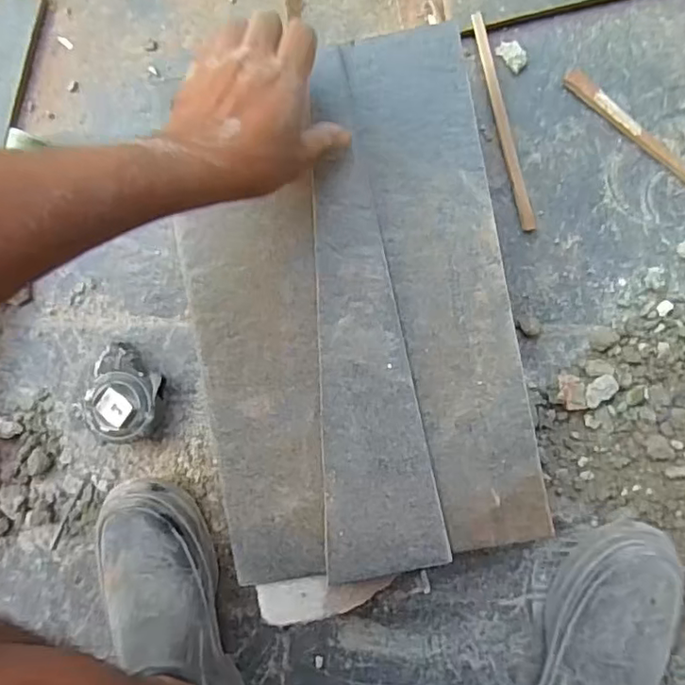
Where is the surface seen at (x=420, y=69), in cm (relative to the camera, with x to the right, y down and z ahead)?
(6.0, -20.8, 42.8)

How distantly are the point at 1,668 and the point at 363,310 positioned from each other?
28.8cm

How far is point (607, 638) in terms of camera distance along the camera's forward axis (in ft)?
1.52

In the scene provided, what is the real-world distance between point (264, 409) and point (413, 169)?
21.6cm

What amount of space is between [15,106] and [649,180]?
22.71 inches

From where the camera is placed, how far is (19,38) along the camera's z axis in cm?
52.2

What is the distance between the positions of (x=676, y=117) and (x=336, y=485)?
1.418 feet

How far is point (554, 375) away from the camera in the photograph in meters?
0.51

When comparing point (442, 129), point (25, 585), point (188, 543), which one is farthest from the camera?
point (25, 585)

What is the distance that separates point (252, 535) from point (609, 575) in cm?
28.7

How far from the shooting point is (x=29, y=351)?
21.50 inches

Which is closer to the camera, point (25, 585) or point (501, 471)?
point (501, 471)

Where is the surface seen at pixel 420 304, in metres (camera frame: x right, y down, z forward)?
(0.059, -0.029, 0.434)

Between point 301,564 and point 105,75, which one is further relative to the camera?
point 105,75

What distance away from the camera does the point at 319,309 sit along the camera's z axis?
0.43m

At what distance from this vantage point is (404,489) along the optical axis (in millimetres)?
436

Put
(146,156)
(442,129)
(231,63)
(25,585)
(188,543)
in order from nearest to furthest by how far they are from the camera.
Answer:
(146,156) < (231,63) < (442,129) < (188,543) < (25,585)

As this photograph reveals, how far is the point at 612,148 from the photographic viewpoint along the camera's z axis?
49.5 centimetres

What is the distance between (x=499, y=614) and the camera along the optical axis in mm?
531

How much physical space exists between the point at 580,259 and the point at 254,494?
34.3 cm

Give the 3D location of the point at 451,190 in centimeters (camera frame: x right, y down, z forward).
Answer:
(8.2, -11.5, 42.5)

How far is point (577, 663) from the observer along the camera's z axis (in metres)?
0.46

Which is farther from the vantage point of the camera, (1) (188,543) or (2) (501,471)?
(1) (188,543)
